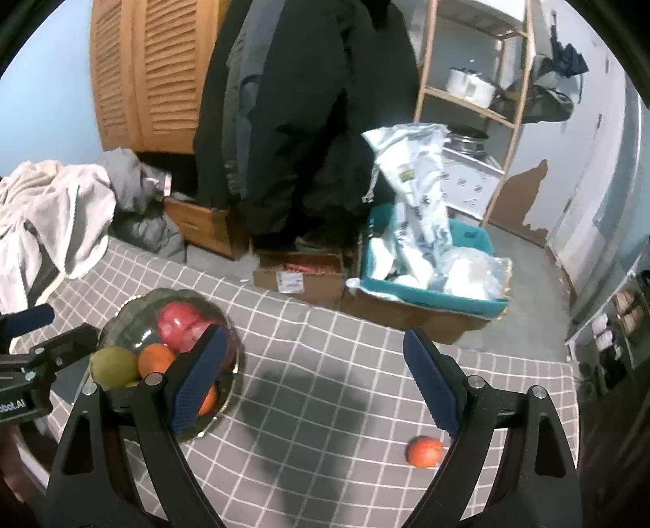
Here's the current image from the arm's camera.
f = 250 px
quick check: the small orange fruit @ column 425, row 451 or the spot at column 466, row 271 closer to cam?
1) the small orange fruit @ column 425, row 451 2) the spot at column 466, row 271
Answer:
1) the small orange fruit @ column 425, row 451
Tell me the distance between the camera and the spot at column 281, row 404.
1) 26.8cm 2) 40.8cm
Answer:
1) 26.8cm
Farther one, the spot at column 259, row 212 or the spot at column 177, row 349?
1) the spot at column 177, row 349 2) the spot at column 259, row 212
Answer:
2) the spot at column 259, row 212
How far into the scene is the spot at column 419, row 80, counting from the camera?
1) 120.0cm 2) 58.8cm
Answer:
2) 58.8cm
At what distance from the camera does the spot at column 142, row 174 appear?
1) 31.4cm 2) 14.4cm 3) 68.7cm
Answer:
3) 68.7cm
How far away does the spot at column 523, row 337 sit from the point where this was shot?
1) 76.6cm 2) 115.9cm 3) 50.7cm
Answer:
1) 76.6cm
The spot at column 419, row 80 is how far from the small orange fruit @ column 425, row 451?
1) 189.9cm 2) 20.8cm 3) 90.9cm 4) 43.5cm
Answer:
3) 90.9cm
